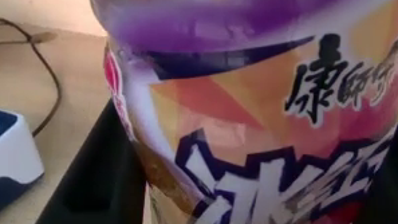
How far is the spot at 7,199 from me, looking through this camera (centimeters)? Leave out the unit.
38.1

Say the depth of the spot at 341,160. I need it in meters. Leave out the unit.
0.078

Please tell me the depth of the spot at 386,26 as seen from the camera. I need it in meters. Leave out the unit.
0.066

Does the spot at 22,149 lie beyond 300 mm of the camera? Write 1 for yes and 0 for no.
1

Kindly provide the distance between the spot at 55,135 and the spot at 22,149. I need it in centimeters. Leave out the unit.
10.6

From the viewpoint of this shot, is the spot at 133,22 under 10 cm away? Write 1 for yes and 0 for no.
1

